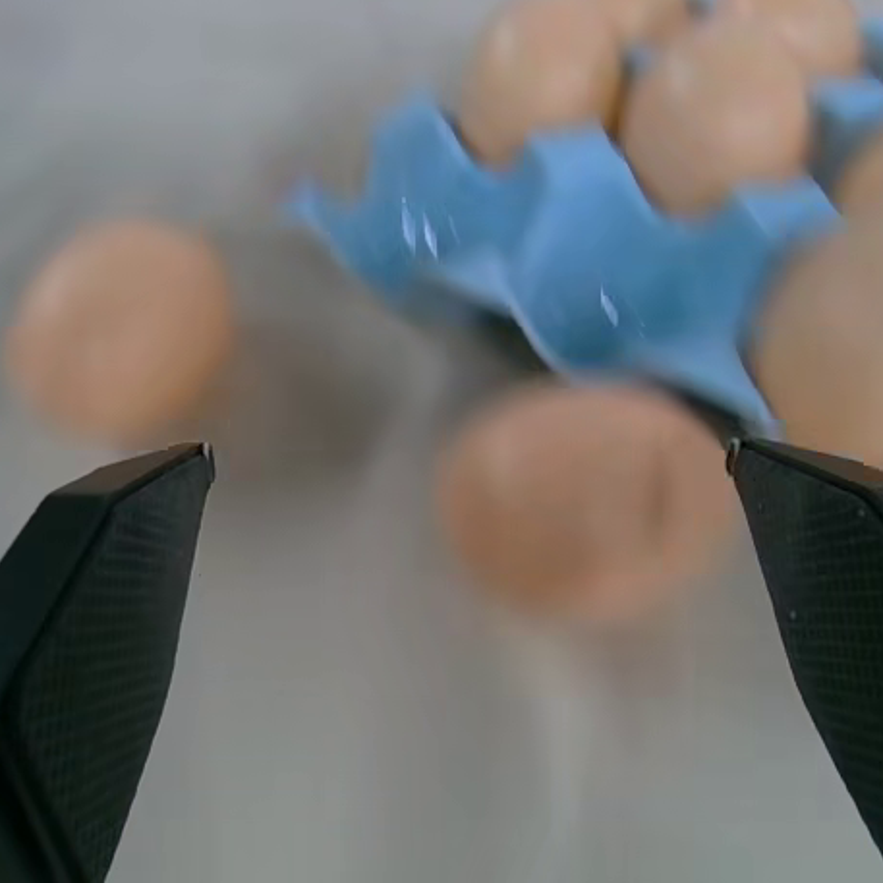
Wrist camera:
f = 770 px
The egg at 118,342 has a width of 0.040 meters.
